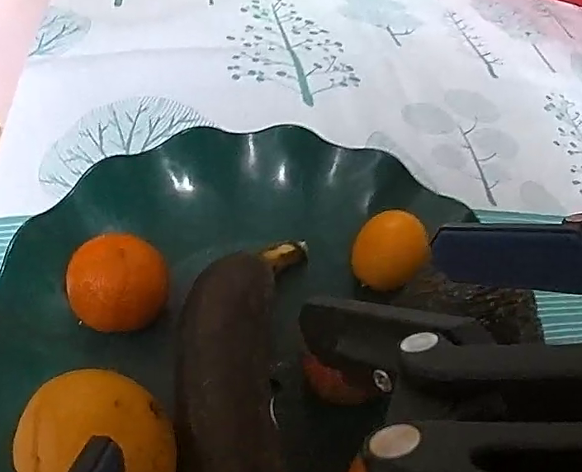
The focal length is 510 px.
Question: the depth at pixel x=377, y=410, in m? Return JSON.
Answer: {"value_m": 0.190}

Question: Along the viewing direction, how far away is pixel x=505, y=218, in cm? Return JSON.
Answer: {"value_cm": 27.5}

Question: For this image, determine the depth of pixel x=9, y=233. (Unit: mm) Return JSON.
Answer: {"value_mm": 217}

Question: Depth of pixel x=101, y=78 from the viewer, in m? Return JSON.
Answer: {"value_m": 0.285}

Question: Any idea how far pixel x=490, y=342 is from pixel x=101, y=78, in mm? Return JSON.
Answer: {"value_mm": 276}

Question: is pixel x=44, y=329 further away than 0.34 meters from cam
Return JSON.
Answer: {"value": false}

